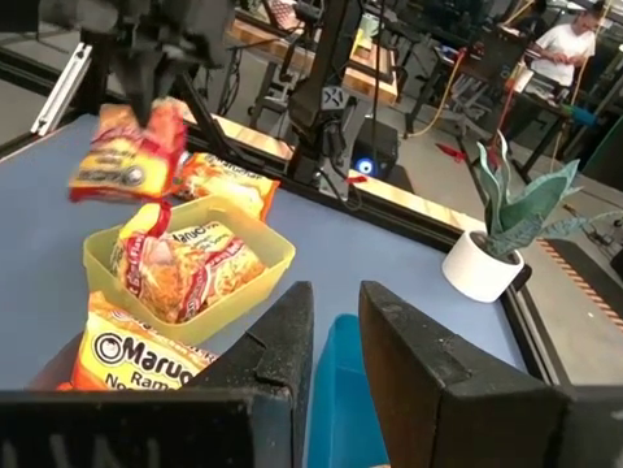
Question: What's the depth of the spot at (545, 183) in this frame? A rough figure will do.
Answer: 52 centimetres.

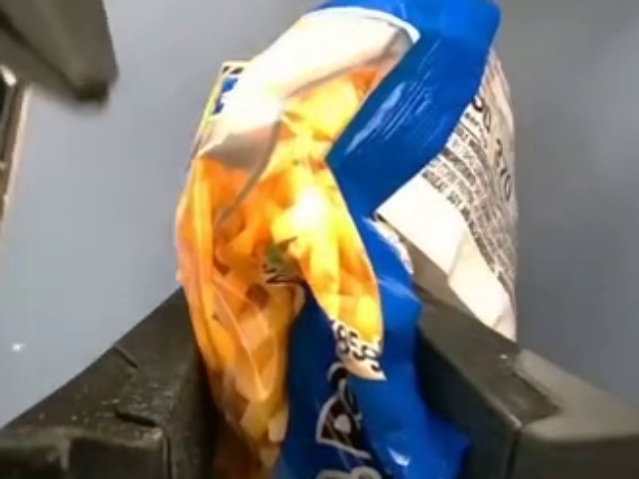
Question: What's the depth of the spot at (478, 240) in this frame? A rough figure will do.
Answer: 10 centimetres.

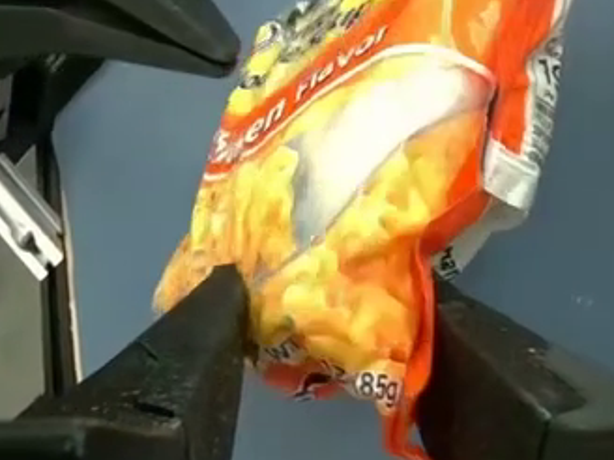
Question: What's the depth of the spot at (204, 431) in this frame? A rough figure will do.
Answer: 7 centimetres.

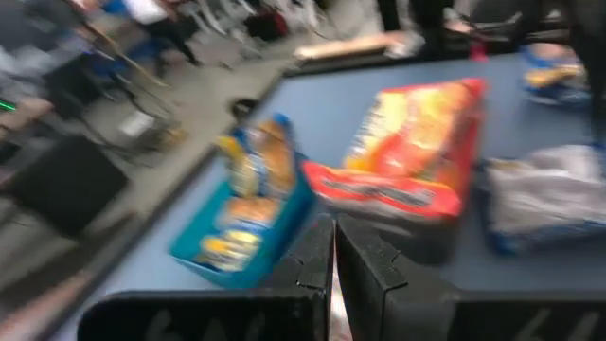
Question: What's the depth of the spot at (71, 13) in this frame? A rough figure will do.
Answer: 255 centimetres.

